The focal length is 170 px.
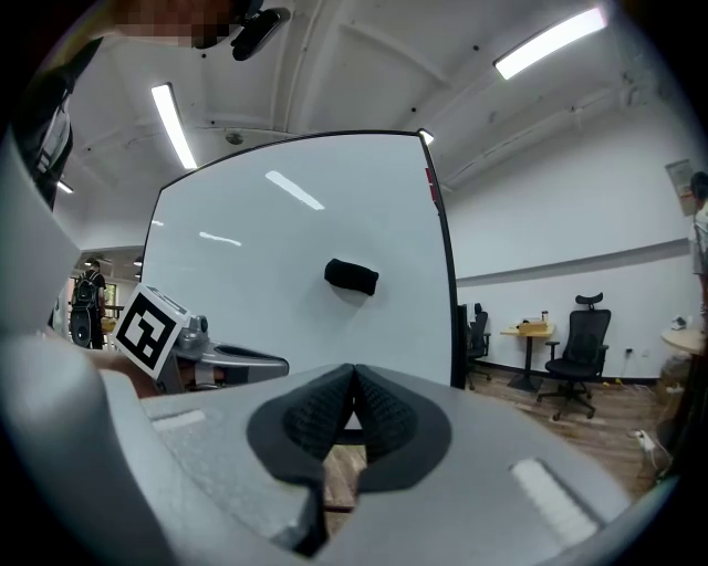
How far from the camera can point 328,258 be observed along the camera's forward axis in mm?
401

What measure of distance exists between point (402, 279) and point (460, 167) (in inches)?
108.95

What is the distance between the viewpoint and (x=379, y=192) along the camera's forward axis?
419 millimetres

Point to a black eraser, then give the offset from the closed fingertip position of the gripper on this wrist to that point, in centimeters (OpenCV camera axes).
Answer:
[352, 276], offset (0.1, -6.5, 24.9)

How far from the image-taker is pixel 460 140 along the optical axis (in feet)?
5.471

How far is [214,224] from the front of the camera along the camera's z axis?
1.394ft

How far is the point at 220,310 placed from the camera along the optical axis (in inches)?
15.42

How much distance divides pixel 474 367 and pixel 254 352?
2878mm

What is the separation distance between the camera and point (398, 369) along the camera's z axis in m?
0.364

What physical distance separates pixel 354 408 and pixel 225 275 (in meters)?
0.486

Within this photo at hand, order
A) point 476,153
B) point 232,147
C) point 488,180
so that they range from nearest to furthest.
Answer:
1. point 232,147
2. point 476,153
3. point 488,180

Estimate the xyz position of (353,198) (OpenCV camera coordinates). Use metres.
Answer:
(-0.005, -0.224, 0.419)

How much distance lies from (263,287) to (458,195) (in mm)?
3331

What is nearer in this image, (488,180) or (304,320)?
(304,320)

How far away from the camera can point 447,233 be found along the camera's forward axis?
1.311ft

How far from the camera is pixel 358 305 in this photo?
0.386 m

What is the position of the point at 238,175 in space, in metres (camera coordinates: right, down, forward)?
(-0.399, -0.366, 0.445)

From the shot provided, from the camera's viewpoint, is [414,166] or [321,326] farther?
[414,166]
